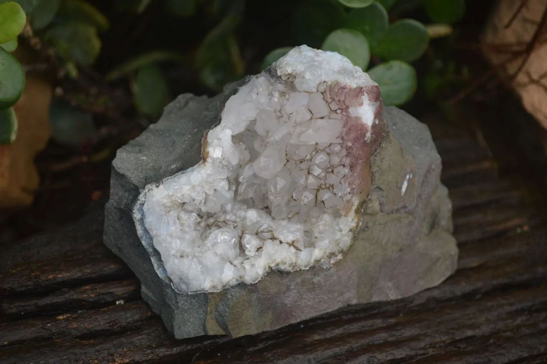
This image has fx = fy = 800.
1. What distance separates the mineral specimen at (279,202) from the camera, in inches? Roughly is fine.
11in
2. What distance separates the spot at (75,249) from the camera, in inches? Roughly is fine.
12in
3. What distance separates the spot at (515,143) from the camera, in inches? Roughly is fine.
14in
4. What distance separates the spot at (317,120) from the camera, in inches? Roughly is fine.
10in
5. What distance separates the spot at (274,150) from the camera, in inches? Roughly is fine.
10in
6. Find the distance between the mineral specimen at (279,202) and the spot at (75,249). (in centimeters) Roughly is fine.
8cm
